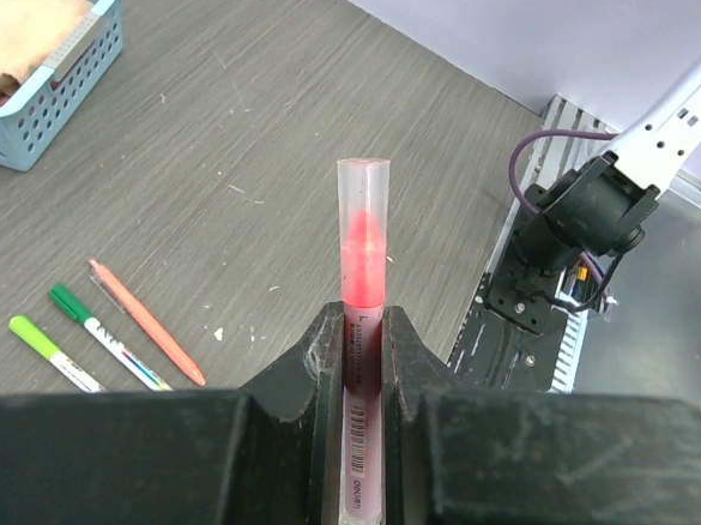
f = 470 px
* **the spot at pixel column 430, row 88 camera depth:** 634 millimetres
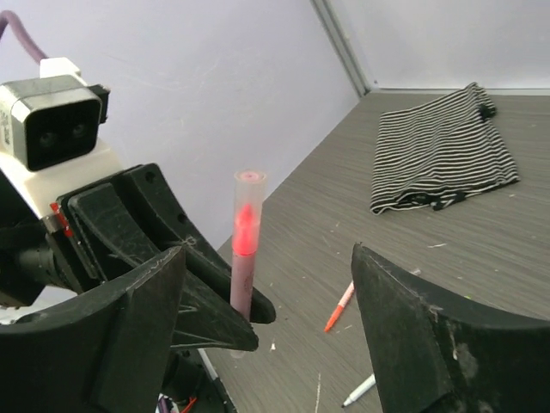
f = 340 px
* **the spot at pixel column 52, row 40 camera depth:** 586 millimetres
